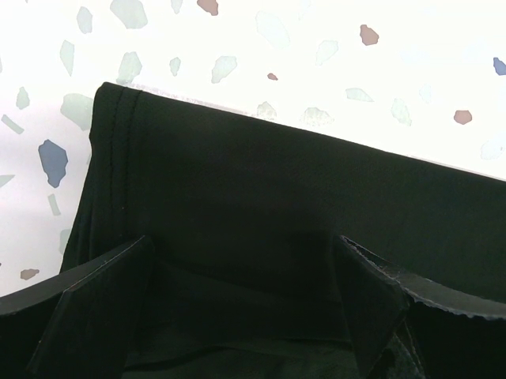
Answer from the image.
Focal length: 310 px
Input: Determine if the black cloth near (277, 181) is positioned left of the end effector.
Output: No.
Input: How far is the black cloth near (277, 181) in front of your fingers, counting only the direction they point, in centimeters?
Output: 3.0 cm.
